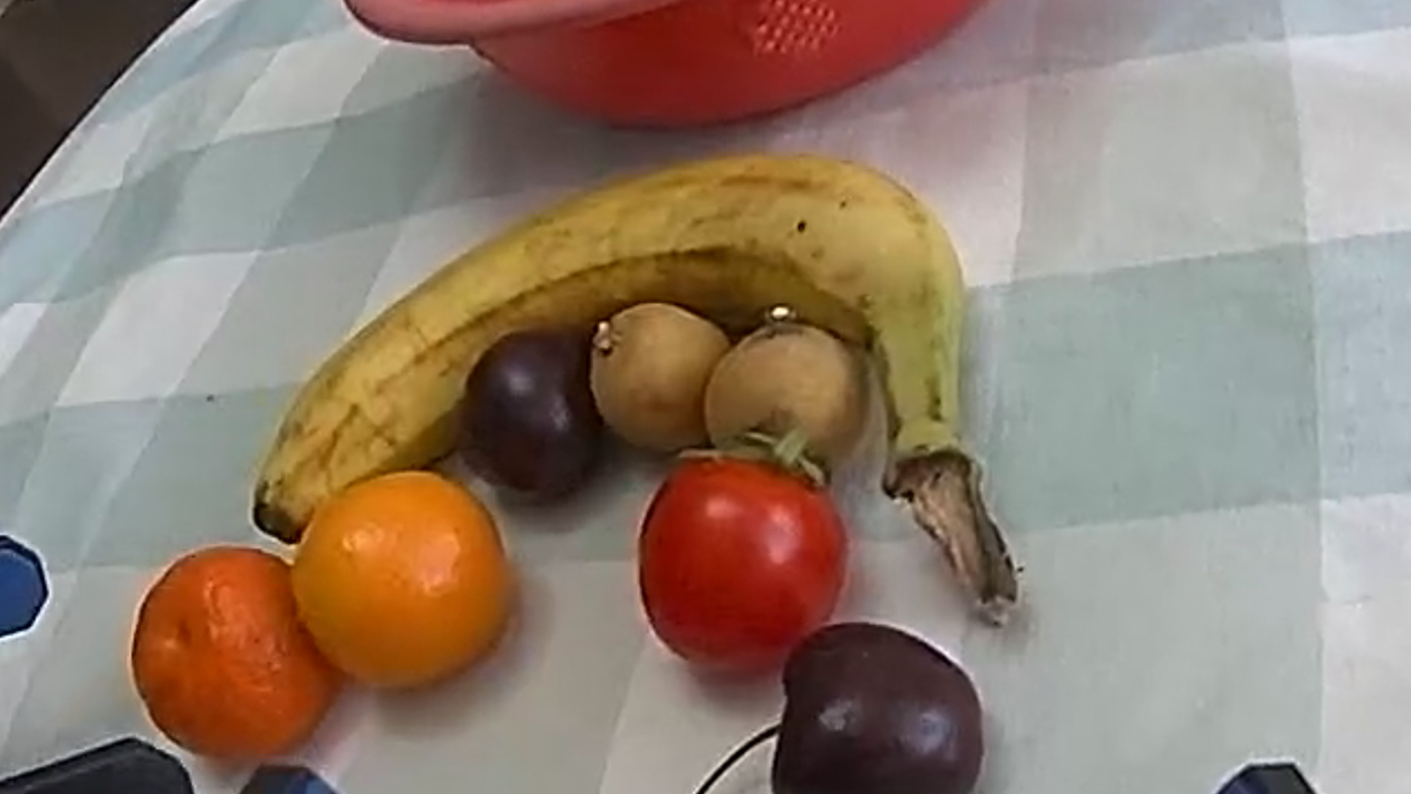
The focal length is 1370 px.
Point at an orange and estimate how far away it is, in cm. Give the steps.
Position in the image: (397, 572)
Endpoints: (368, 480), (435, 681)
Size in the image = √((435 − 368)² + (681 − 480)²) = 212 px
Physical size ≈ 3.5 cm
Depth = focal length × physical size ÷ size in the image = 1370 × 3.5 ÷ 212 = 22.6 cm
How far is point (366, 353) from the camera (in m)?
0.254
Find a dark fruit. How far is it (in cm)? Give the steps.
Position in the image: (533, 431)
Endpoints: (526, 333), (537, 500)
Size in the image = √((537 − 526)² + (500 − 333)²) = 167 px
Physical size ≈ 2.9 cm
Depth = focal length × physical size ÷ size in the image = 1370 × 2.9 ÷ 167 = 23.8 cm
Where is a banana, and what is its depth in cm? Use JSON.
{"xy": [830, 239], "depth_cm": 22.2}
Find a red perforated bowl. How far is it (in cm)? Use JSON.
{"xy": [767, 18], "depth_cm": 25.6}
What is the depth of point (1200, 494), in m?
0.194
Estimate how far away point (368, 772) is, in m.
0.222
